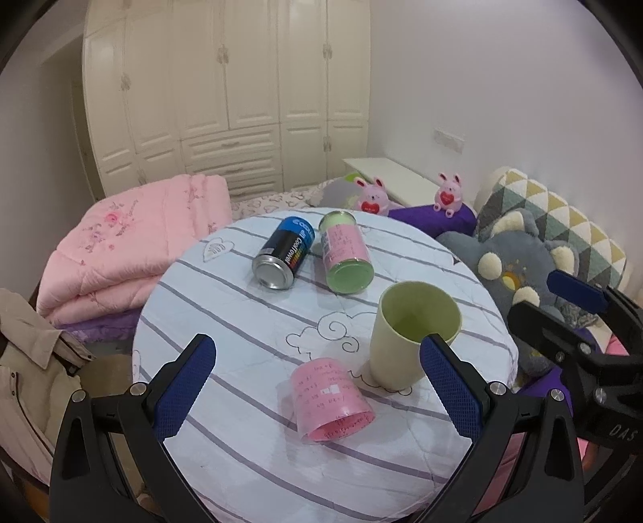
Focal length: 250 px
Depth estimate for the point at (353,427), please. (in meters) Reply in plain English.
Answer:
Relative to the camera, the point at (353,427) sits at a depth of 0.197 meters.
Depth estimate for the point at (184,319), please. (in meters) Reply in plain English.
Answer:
Relative to the camera, the point at (184,319) sits at a depth of 0.304 meters.
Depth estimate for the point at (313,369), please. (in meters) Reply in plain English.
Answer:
Relative to the camera, the point at (313,369) sits at a depth of 0.204 meters.
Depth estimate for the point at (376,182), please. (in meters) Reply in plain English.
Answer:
Relative to the camera, the point at (376,182) sits at a depth of 0.703 meters.
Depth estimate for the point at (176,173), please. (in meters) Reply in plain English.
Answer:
Relative to the camera, the point at (176,173) sits at a depth of 1.625 meters.
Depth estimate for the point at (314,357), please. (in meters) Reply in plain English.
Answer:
Relative to the camera, the point at (314,357) sits at a depth of 0.268 meters.
